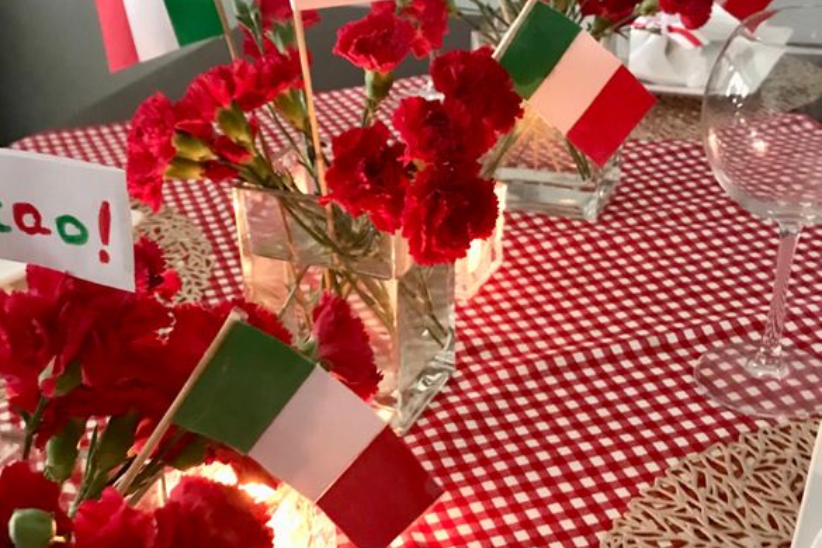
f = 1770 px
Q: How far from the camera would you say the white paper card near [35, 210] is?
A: 0.543 metres
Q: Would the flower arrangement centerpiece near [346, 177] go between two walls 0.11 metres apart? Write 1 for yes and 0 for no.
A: 0
